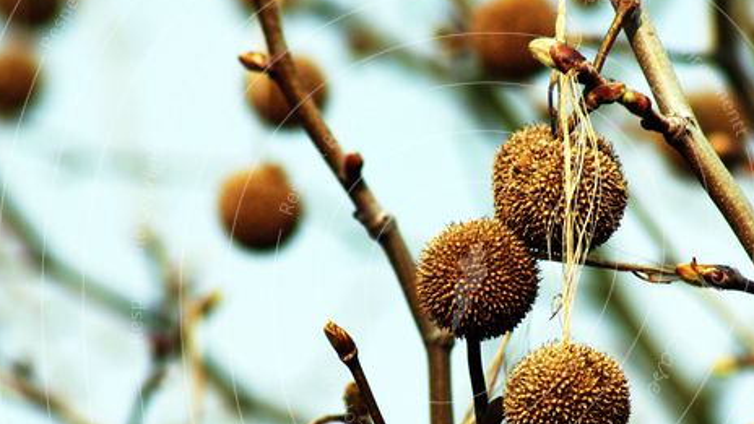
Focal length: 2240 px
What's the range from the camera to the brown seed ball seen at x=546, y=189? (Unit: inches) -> 18.7 inches
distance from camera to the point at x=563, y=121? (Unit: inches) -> 18.8 inches
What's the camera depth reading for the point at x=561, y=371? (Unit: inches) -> 18.8 inches
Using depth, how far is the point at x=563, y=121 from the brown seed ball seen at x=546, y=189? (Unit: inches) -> 0.6 inches
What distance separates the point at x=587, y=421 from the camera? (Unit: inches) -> 18.7 inches
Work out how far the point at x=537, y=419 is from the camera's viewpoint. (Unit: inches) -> 18.7 inches
